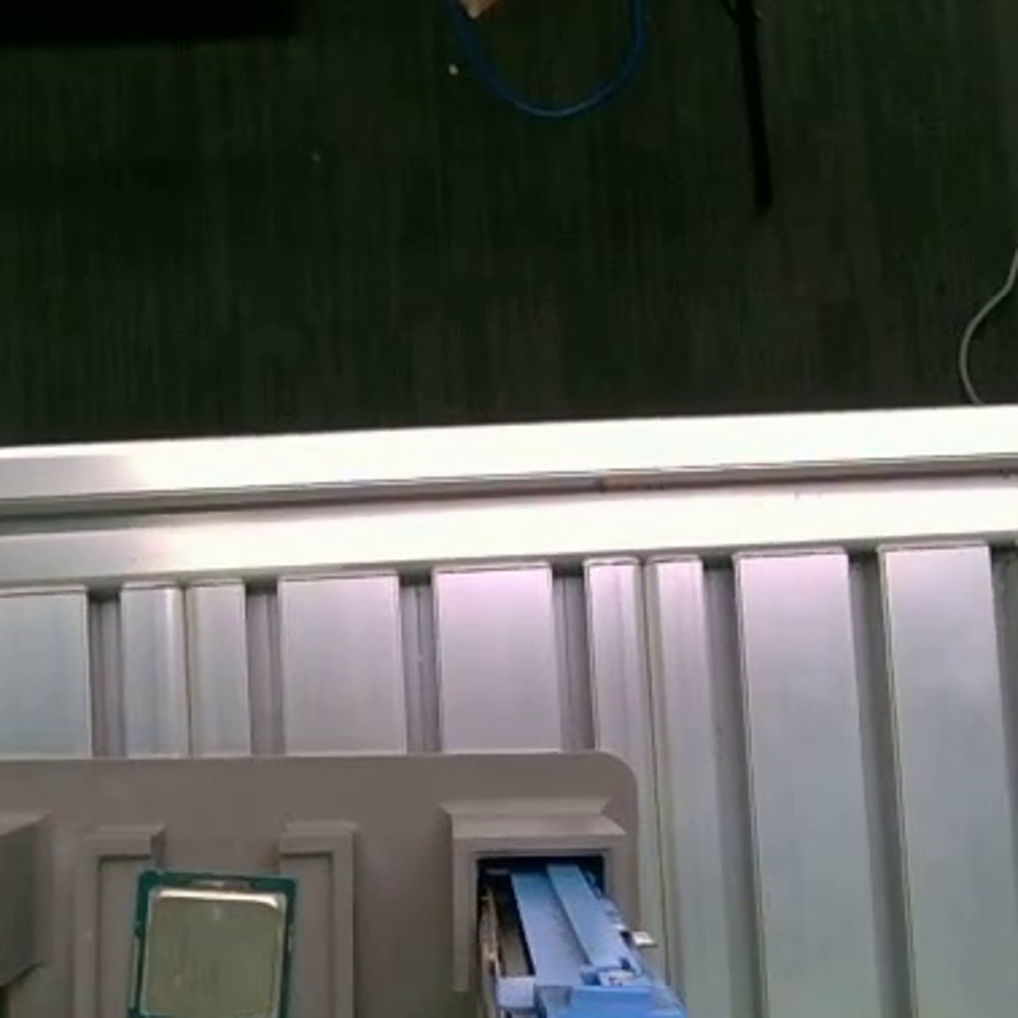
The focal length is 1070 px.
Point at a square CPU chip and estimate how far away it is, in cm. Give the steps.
Pixel: (211, 933)
Opposite edges: (137, 950), (290, 960)
Apparent size = sqrt((290 - 137)^2 + (960 - 950)^2) = 153 px
True size: about 3.6 cm
Depth = focal length * true size / apparent size = 1070 * 3.6 / 153 = 25.2 cm
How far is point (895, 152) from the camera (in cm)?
117.2
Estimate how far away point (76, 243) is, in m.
1.10
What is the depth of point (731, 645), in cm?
28.2
